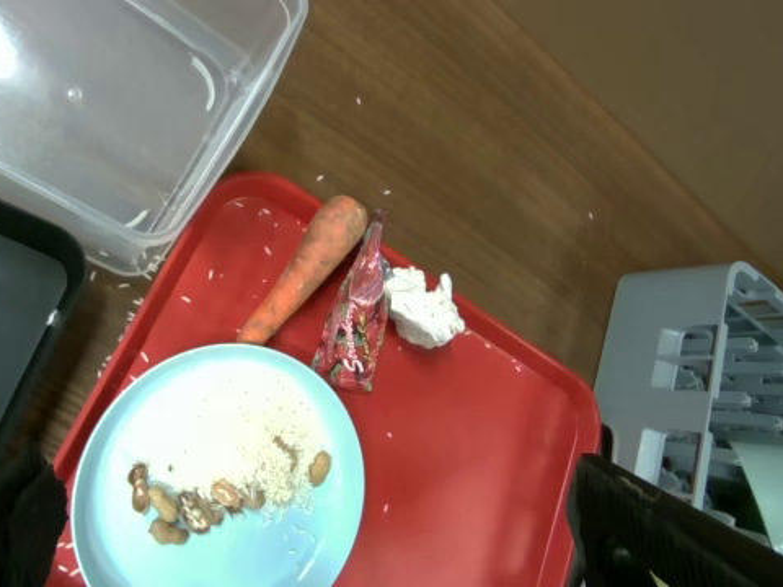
Q: Give the straight-line distance between the pale blue plate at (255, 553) and the tool tip.
A: Approx. 28.4cm.
